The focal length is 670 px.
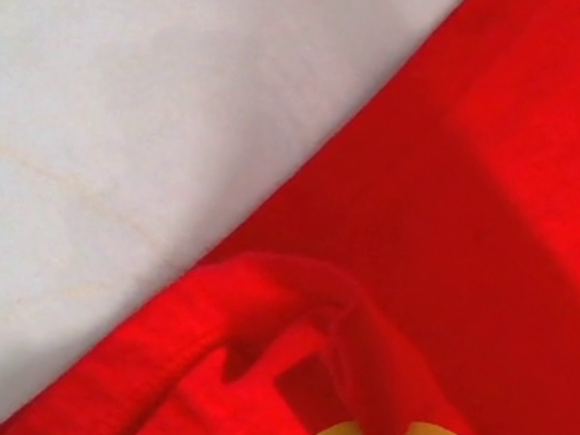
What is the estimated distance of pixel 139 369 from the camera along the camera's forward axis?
0.512 ft

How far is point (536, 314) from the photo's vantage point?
0.167 metres

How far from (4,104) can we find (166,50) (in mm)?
34

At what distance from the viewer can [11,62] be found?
14.2 cm

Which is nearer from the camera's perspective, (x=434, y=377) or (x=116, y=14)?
(x=116, y=14)

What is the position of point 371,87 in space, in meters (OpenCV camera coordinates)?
(0.019, -0.030, 0.153)

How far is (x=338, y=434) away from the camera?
0.290ft

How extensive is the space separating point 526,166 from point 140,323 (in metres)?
0.098

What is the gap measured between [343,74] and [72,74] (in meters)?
0.057

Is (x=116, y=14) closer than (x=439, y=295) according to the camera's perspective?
Yes

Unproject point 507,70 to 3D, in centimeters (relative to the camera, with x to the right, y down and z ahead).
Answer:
(5.2, -3.5, 15.6)

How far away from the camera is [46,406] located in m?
0.155

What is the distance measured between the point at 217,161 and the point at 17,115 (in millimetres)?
41

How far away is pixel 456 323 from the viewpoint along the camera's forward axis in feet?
0.541

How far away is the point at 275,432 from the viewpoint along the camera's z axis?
0.159 meters

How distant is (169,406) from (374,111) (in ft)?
0.269

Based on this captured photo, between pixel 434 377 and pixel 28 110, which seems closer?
pixel 28 110

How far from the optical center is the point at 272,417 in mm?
159

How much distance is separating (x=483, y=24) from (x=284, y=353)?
0.295 feet

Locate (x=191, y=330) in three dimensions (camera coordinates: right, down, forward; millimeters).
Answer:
(-22, 25, 156)

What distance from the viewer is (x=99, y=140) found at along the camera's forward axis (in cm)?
14.7
